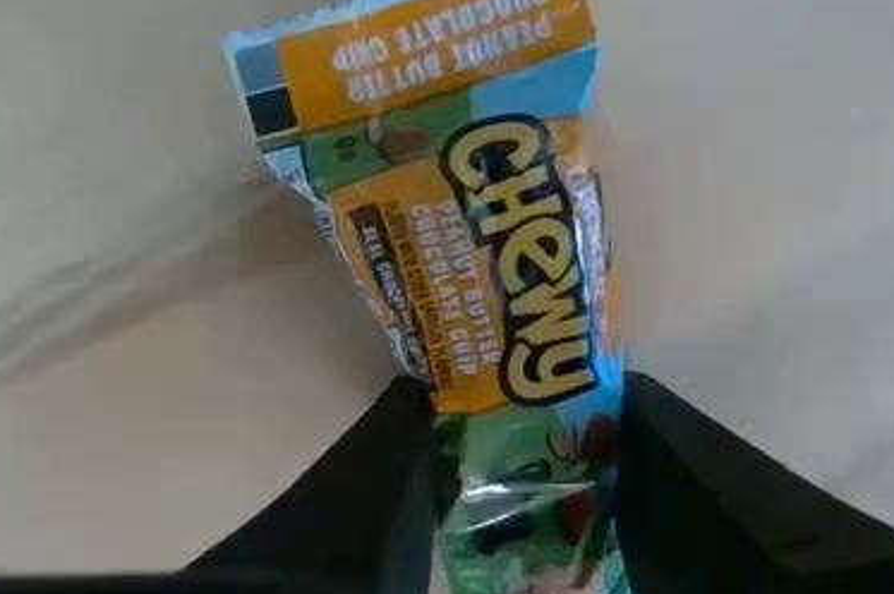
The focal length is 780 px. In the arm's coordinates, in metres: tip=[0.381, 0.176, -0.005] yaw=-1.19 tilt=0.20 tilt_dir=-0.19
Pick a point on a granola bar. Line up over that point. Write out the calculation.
Granola bar: pixel (466, 247)
Going straight down, the gripper lands at: (517, 406)
Error right in the picture ≈ -0.010 m
Error up in the picture ≈ 0.026 m
Picture right, in the arm's axes = (cos(yaw), sin(yaw)) = (cos(-1.19), sin(-1.19)) = (0.372, -0.928)
Picture up, in the arm's axes = (-sin(yaw), cos(yaw)) = (0.928, 0.372)
Move = error right × picture right + error up × picture up = -0.010 × (0.372, -0.928) + 0.026 × (0.928, 0.372) = (0.020, 0.019) m
Goal = tip + move = (0.381, 0.176) + (0.020, 0.019) = (0.401, 0.195) m
Distance to move = √(0.020² + 0.019²) = 0.028 m
Lined up before the move (within 0.02 m)? 0.028 ≥ 0.02, so no
